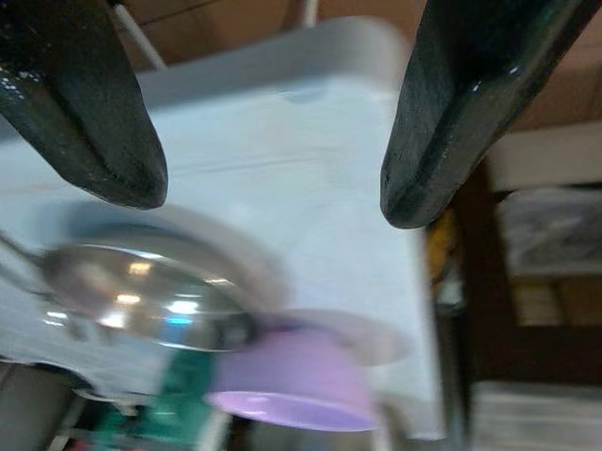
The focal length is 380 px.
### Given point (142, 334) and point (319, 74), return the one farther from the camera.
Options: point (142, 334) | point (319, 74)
point (142, 334)

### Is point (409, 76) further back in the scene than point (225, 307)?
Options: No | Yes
No

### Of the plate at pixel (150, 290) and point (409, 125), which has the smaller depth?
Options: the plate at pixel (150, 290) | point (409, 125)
point (409, 125)

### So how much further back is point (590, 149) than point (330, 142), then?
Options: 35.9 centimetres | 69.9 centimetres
69.9 centimetres

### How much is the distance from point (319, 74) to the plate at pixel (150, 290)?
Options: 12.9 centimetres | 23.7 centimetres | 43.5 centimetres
23.7 centimetres

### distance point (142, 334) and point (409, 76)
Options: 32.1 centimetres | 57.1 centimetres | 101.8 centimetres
32.1 centimetres

